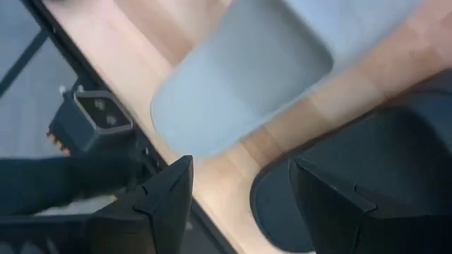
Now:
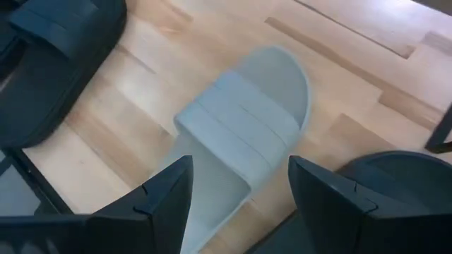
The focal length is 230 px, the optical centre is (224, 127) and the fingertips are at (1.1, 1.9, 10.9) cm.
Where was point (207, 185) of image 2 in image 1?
[269, 64]
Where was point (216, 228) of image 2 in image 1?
[265, 118]
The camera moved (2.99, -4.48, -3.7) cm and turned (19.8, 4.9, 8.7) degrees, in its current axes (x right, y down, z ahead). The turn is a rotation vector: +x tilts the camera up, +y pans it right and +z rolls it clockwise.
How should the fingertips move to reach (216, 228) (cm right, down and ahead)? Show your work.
In image 1: (265, 118)
Lens distortion: small
With the camera's turn undone = (265, 118) rotated by (-19.8, -4.9, -8.7) degrees = (250, 194)
Parallax in x = 250 − 216 = 34 px
Pixels from centre = 250 − 224 = 26 px
Depth = (focal length × move right − pixels from centre × move ahead) ÷ parallax = (230 × 2.99 − 26 × (-3.7)) ÷ 34 = (687.7 − (-96.2)) ÷ 34 = 783.9 ÷ 34 = 23.1 cm
Right of the camera ≈ -0.9 cm
Down from the camera ≈ 10.3 cm
Offset = (right, down, depth) − fingertips = (-0.9, 10.3, 23.1) − (1.1, 1.9, 10.9) = (-2.0, 8.4, 12.2) cm
Between the fingers? no
